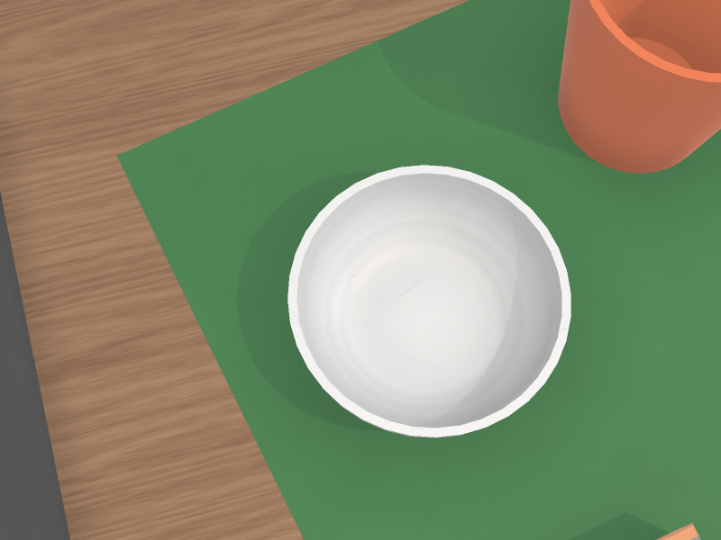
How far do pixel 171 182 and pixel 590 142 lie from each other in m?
0.154

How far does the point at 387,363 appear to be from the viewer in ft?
1.484

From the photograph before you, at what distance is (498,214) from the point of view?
452mm

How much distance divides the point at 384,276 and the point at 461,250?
2.9 cm

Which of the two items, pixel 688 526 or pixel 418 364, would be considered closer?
pixel 688 526

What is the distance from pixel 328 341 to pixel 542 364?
7.3 cm

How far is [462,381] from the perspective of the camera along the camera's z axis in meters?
0.451

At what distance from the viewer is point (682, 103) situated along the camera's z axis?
402 millimetres

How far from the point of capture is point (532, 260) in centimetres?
45.0

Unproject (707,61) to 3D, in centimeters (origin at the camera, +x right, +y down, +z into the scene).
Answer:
(12.9, -7.8, 48.2)

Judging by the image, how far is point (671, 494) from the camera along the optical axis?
17.54 inches

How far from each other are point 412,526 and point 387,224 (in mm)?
106

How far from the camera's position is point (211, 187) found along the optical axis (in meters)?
0.475

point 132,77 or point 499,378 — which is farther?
point 132,77

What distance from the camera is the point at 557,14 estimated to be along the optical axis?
1.645ft

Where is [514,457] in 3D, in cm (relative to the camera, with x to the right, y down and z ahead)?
(5.3, 6.5, 44.8)

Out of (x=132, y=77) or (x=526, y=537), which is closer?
(x=526, y=537)
